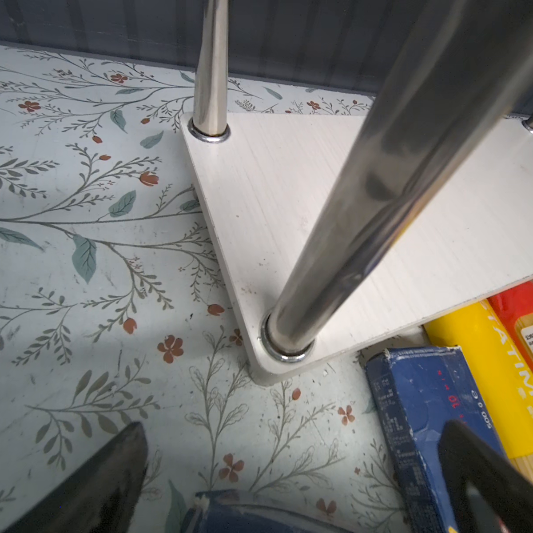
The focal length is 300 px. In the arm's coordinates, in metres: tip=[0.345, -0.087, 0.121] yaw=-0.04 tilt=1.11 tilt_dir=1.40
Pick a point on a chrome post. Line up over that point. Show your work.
Chrome post: pixel (445, 95)
Going straight down, the gripper lands at: (245, 469)
Gap right in the image ≈ 0.008 m
Gap up in the image ≈ 0.041 m
Image right, in the arm's axes = (cos(yaw), sin(yaw)) = (cos(-0.04), sin(-0.04)) = (0.999, -0.040)
Image up, in the arm's axes = (-sin(yaw), cos(yaw)) = (0.040, 0.999)
Move = gap right × image right + gap up × image up = 0.008 × (0.999, -0.040) + 0.041 × (0.040, 0.999) = (0.010, 0.041) m
Target = tip + move = (0.345, -0.087) + (0.010, 0.041) = (0.355, -0.046) m
Length of the move = √(0.010² + 0.041²) = 0.042 m
Lined up to begin with (within 0.02 m)? 0.042 ≥ 0.02, so no
